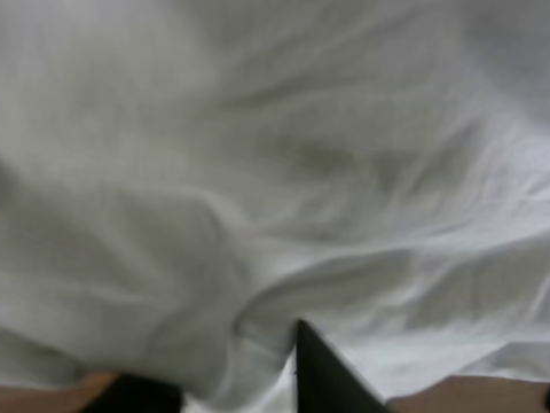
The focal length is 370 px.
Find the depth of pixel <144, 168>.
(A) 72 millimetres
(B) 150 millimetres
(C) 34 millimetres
A

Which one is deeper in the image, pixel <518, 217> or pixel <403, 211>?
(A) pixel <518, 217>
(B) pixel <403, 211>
A

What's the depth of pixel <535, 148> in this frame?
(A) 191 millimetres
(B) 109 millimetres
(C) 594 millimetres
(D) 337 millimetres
B

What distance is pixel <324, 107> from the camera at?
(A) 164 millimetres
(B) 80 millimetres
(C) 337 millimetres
B

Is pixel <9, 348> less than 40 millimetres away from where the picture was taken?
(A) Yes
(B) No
B

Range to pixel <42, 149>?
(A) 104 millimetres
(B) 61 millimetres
B

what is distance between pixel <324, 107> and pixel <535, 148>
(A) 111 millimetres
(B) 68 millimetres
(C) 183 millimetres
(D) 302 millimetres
B

